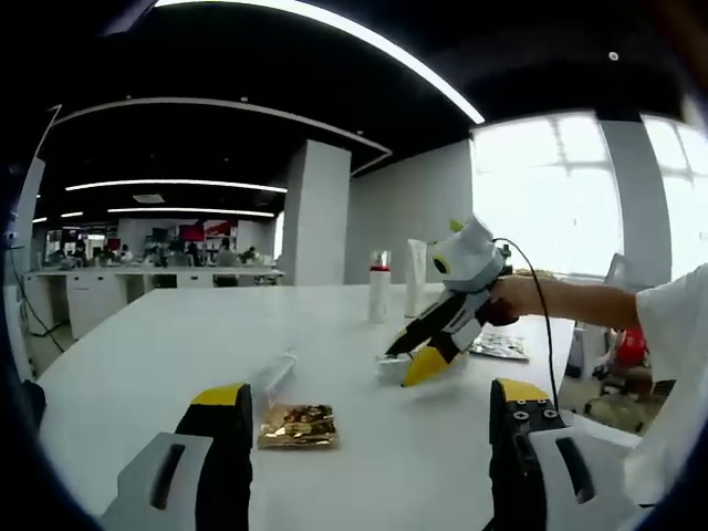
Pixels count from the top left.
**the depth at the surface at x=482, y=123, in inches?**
I'd estimate 79.6 in.

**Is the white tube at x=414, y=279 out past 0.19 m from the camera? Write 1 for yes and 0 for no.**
1

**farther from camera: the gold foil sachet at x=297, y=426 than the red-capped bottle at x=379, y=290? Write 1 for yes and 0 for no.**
0

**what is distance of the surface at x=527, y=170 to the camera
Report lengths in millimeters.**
1830 mm or so.

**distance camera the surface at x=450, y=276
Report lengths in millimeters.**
It's about 265 mm away.

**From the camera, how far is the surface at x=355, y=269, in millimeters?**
It's 4089 mm away.

